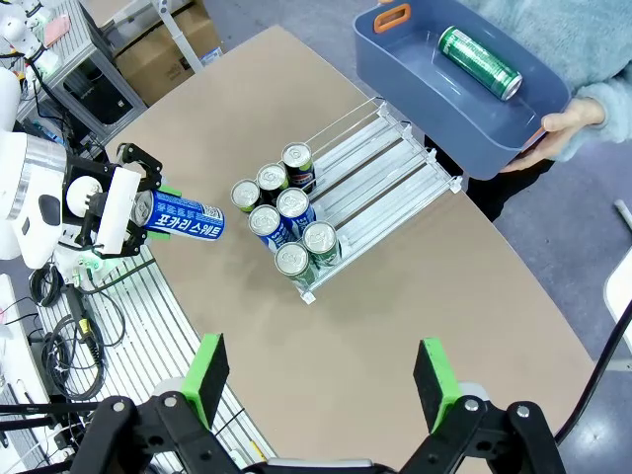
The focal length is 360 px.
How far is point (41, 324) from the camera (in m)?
0.94
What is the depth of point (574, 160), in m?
1.55
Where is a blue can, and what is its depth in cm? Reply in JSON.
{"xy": [159, 211], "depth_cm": 41.0}
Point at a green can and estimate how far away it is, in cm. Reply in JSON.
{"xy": [504, 81], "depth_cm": 45.1}
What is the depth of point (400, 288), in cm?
64.2
